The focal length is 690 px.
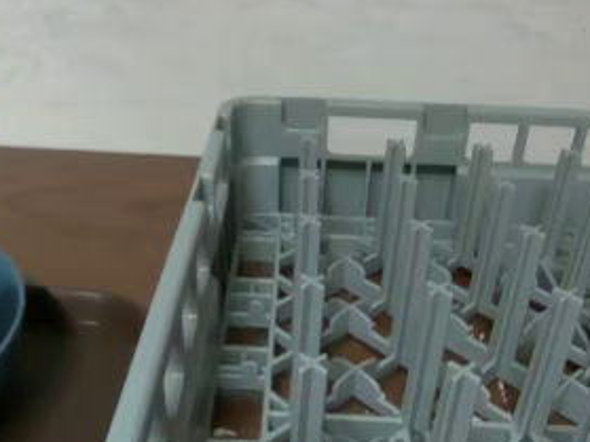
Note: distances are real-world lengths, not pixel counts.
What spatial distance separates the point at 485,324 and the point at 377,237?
3.65 inches

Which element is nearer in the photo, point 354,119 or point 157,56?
point 354,119

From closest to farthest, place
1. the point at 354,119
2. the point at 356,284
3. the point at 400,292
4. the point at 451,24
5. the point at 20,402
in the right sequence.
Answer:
1. the point at 20,402
2. the point at 400,292
3. the point at 356,284
4. the point at 354,119
5. the point at 451,24

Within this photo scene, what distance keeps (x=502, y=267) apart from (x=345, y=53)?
23.2cm

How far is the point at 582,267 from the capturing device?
1.360 feet

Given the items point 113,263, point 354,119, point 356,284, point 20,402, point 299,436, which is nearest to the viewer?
point 299,436

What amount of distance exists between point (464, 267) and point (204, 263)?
208mm

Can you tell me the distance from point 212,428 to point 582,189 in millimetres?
273

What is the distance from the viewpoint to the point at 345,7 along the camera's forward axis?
1.815ft

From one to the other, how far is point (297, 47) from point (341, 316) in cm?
26.9

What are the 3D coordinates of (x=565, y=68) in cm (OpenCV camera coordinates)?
(21.8, -12.2, 56.6)

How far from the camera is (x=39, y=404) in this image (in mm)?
335

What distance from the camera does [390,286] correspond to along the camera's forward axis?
410 mm

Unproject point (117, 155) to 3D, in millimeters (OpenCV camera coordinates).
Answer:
(-161, -59, 619)

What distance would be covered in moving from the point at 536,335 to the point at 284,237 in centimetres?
17.2

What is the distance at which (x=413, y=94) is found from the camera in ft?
1.91

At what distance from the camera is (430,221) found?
1.541 feet

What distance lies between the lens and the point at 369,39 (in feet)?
1.85

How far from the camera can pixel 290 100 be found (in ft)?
1.49

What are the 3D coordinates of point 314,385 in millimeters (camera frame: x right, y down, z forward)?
(6, 58, 237)

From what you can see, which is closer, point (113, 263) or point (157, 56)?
point (113, 263)

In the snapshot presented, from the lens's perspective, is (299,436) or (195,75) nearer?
(299,436)

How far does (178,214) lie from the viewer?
0.53m
